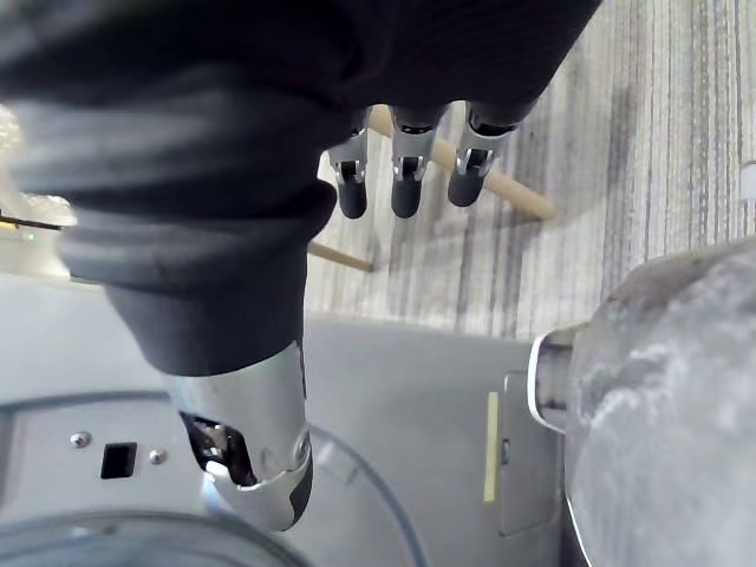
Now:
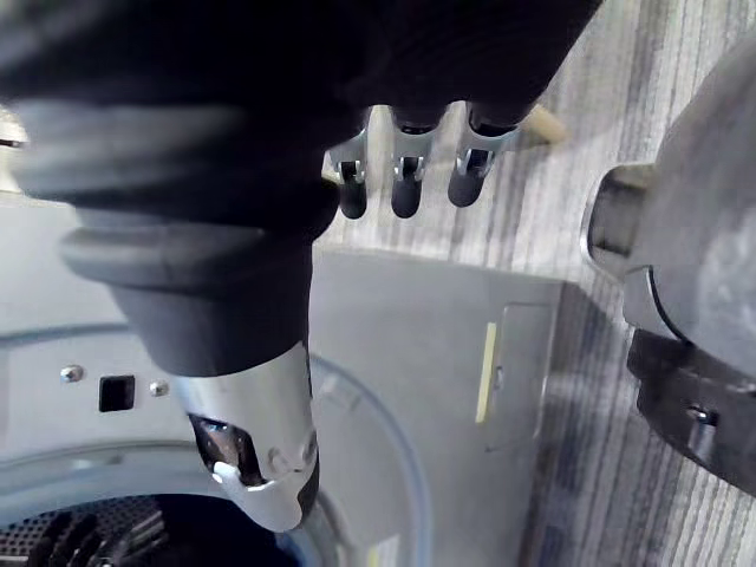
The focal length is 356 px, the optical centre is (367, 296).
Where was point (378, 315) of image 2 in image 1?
[374, 385]
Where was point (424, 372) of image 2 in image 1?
[424, 444]
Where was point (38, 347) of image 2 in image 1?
[54, 414]
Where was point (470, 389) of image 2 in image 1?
[476, 463]
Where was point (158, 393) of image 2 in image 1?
[157, 461]
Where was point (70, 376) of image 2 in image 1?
[78, 442]
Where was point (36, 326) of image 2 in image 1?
[55, 395]
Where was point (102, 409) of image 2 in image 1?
[103, 476]
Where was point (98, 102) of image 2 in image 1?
on the gripper
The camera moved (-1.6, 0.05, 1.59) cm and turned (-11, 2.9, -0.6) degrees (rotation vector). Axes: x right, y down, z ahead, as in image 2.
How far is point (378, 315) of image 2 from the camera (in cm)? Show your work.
In image 1: (374, 385)
Lens distortion: small
With the camera's turn undone = (374, 385) rotated by (11, -2.9, 0.6) degrees = (355, 315)
Parallax in x = 355 - 378 = -23 px
Pixels from centre = 355 - 367 = -12 px
Depth = (focal length * move right - pixels from centre * move ahead) / parallax = (356 * (-1.6) - (-12) * 1.59) / (-23) = (-569.6 - (-19.08)) / (-23) = -550.52 / (-23) = 23.9 cm
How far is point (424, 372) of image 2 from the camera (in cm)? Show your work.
In image 1: (424, 444)
Lens distortion: small
With the camera's turn undone = (424, 444) rotated by (11, -2.9, 0.6) degrees = (402, 369)
Parallax in x = 402 - 424 = -22 px
Pixels from centre = 402 - 367 = 35 px
Depth = (focal length * move right - pixels from centre * move ahead) / parallax = (356 * (-1.6) - 35 * 1.59) / (-22) = (-569.6 - 55.65) / (-22) = -625.25 / (-22) = 28.4 cm
